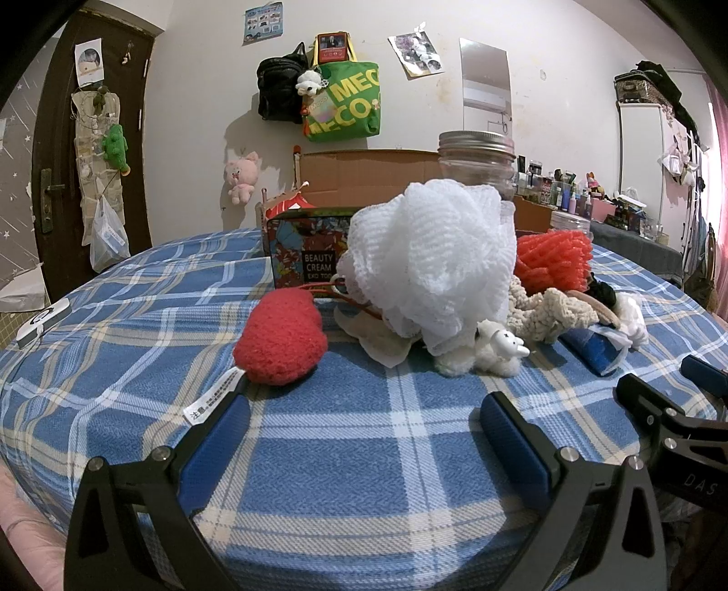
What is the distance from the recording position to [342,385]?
0.407ft

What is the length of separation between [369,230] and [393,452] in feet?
0.315

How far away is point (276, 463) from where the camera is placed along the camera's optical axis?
8.5cm

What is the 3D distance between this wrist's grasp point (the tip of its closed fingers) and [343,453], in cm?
4.3

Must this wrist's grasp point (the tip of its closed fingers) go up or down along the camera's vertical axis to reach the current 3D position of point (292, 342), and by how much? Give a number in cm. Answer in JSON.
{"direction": "up", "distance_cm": 2.3}

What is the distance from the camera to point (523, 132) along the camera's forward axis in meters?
1.099

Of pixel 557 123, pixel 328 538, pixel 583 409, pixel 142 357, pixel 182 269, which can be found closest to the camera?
pixel 328 538

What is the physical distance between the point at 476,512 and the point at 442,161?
199mm

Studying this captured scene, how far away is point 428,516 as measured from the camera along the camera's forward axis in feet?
0.221

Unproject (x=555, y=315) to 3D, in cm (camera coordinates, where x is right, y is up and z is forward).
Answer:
(10.1, 0.0, 12.3)

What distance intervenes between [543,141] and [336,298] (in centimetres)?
170.5

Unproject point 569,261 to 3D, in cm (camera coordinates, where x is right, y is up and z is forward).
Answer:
(14.3, 3.8, 15.3)

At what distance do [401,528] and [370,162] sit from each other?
0.525 meters

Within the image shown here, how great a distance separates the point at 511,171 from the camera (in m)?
0.155

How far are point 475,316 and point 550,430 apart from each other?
6.2 cm

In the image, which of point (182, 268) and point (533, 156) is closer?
point (182, 268)

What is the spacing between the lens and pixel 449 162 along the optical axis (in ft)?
0.534

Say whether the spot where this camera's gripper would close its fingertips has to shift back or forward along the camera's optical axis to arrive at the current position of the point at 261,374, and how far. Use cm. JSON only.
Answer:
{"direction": "back", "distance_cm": 2.2}

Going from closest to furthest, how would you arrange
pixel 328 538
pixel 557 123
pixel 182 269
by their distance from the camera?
pixel 328 538 < pixel 182 269 < pixel 557 123

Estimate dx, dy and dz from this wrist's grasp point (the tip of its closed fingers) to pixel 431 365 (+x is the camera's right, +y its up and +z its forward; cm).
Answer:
(3.4, 0.9, 0.6)

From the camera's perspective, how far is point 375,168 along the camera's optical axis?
1.528 ft

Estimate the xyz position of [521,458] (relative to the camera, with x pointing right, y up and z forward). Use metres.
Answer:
(0.049, -0.045, 0.069)

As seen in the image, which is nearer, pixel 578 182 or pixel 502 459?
pixel 502 459

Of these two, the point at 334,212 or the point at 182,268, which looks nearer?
the point at 334,212

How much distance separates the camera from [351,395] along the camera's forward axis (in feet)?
0.389

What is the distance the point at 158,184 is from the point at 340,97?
3.583 feet

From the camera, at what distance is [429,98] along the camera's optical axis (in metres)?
1.033
